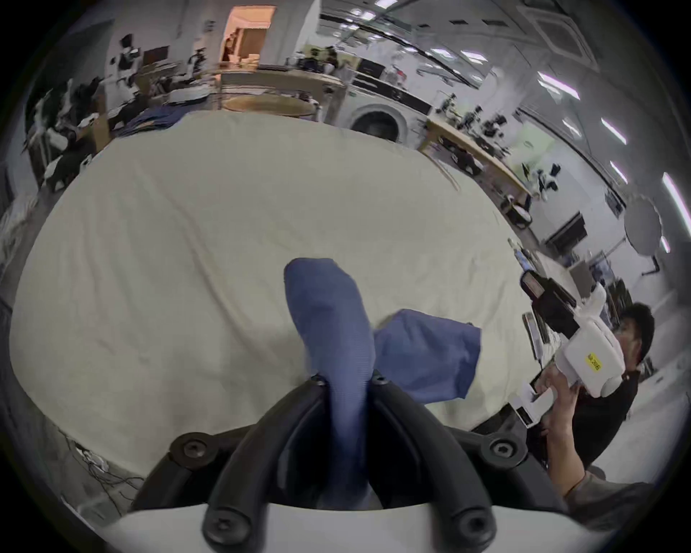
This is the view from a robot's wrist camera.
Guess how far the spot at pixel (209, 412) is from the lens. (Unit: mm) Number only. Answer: 169
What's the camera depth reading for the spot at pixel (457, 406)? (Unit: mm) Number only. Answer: 271
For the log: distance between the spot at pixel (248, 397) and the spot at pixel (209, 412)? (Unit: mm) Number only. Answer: 54
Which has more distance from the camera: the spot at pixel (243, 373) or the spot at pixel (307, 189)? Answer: spot at pixel (307, 189)
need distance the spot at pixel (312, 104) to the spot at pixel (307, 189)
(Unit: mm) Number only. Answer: 1552
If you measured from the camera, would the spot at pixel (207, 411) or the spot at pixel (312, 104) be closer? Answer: spot at pixel (207, 411)
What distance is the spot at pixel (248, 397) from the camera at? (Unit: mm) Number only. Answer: 196
